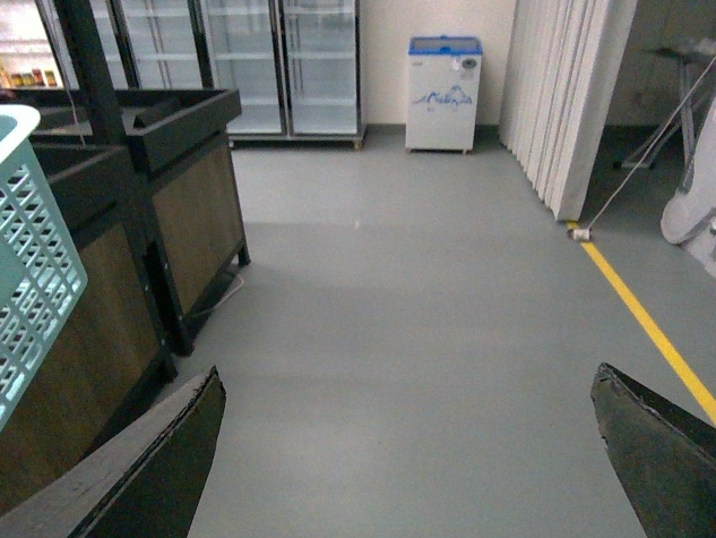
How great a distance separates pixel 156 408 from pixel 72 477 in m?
0.018

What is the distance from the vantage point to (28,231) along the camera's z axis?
366 millimetres

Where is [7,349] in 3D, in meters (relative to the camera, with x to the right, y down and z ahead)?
(-0.265, 0.061, 0.338)

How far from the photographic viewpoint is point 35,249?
37.7 cm

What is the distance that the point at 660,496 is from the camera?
0.258 feet

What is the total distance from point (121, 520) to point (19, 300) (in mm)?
364

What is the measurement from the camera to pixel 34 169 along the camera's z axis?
357 mm

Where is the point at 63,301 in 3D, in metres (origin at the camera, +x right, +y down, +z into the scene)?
(-0.263, 0.029, 0.400)

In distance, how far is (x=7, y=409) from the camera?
335mm

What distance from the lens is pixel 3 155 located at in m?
0.328

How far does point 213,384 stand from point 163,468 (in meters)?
0.021

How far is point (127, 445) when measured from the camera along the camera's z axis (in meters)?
0.073

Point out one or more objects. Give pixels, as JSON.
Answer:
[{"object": "small white chest freezer", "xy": [443, 95]}]

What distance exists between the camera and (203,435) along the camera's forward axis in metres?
0.088

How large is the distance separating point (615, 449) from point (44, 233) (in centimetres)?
42.9
